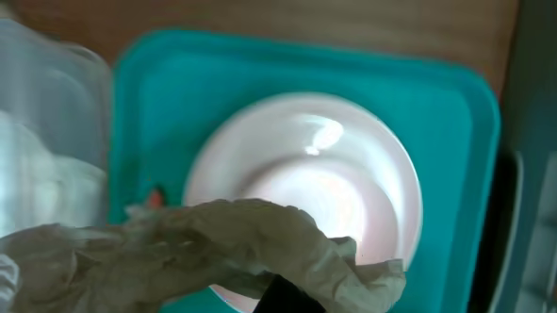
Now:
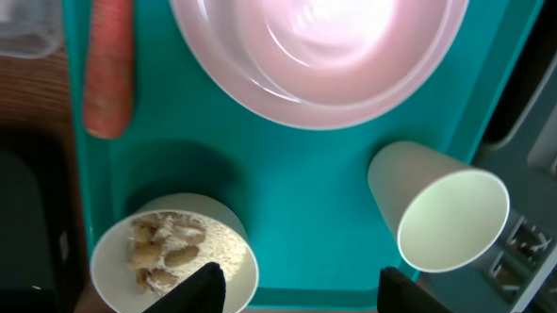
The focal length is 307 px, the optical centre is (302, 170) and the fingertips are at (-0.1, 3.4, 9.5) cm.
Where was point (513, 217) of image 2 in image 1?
out of view
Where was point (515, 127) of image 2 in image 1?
[493, 303]
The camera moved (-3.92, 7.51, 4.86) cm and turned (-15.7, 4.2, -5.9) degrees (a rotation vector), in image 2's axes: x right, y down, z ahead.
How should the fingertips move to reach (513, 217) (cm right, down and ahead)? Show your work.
In image 1: out of view, so can't triangulate
Depth ~ 22.7 cm
Right of the camera ~ 15.8 cm
Down from the camera ~ 3.5 cm
From the fingertips = (right, down, depth) - fingertips = (15.8, 3.5, 22.7) - (-0.1, 3.4, 9.5) = (15.9, 0.1, 13.2) cm
Is that point where the fingertips would close? no
